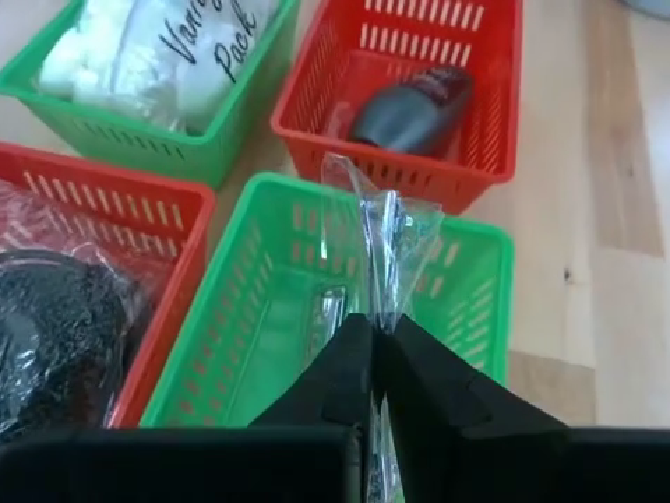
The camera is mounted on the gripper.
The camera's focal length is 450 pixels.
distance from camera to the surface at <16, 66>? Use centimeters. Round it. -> Roughly 22 centimeters
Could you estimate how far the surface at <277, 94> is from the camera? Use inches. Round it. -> Roughly 12 inches
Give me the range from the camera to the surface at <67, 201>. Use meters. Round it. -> Roughly 0.21 meters
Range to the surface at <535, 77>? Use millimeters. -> Roughly 319 millimeters
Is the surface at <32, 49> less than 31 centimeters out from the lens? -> Yes
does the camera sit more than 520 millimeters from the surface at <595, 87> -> No
